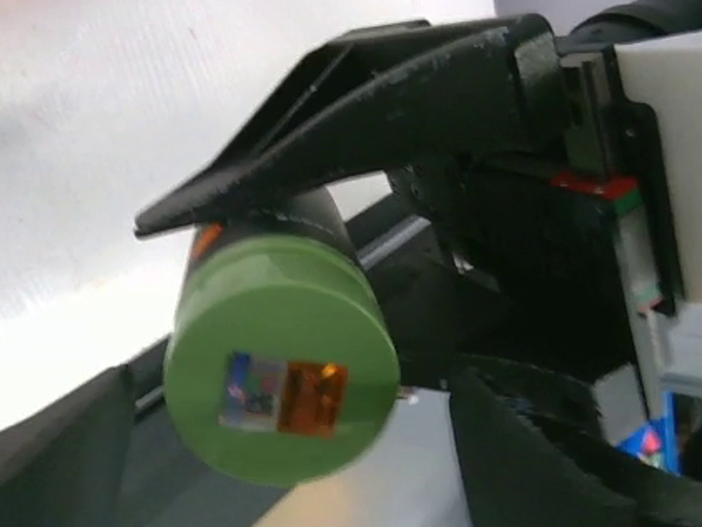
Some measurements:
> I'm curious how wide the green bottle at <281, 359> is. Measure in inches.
1.8 inches
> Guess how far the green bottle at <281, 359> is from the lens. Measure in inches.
5.3 inches
